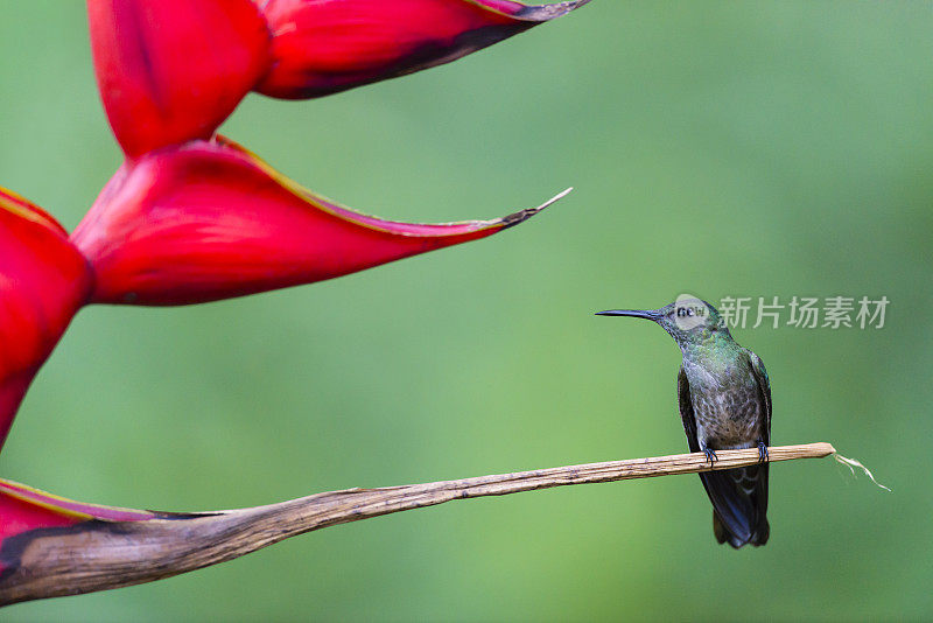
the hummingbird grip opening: 3.0 cm
